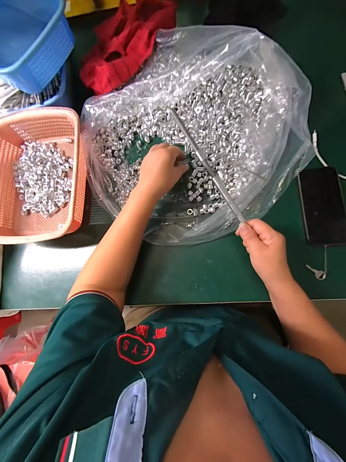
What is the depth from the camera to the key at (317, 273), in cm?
37.0
